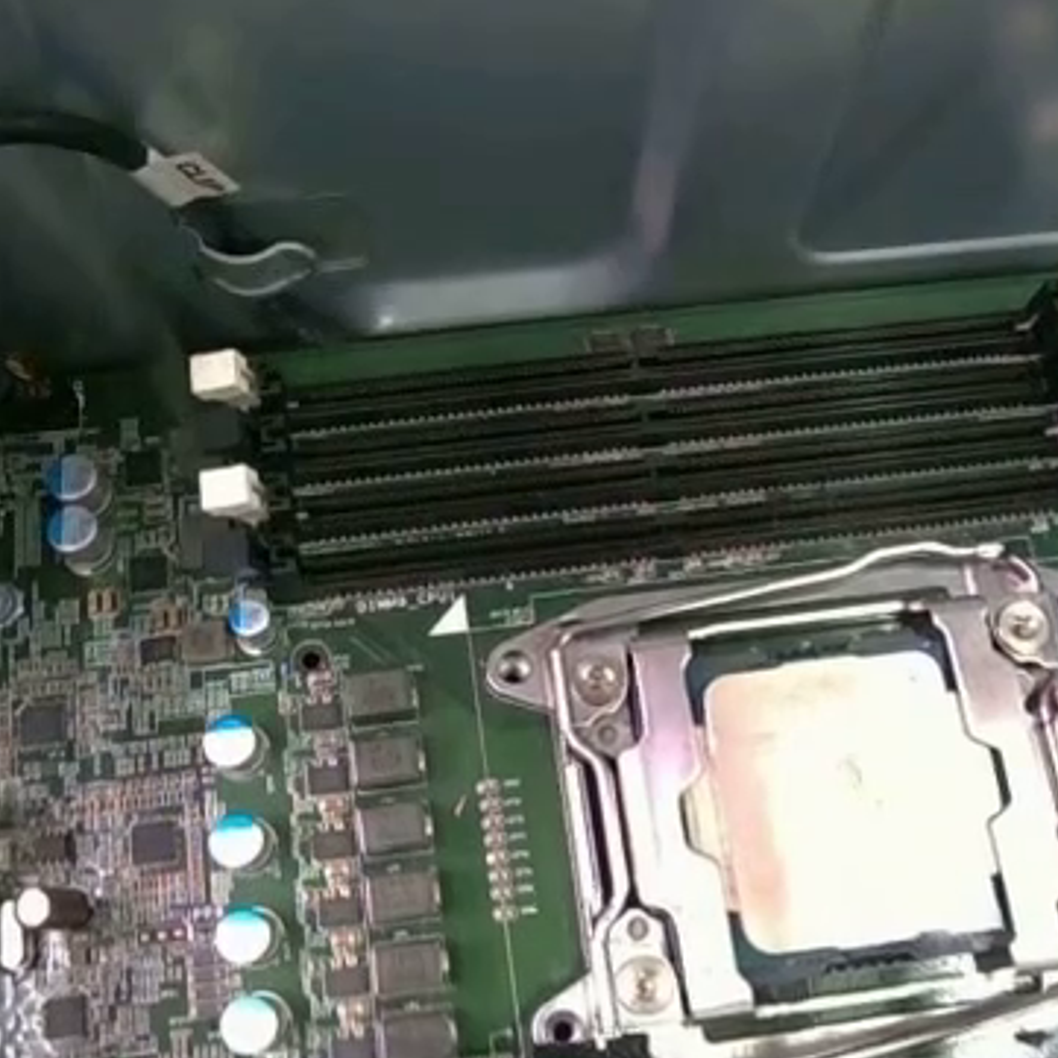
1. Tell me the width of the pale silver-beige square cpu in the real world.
Close to 45 mm.
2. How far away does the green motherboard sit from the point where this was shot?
About 181 mm from the camera.
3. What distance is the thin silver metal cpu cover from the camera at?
It's about 177 mm away.
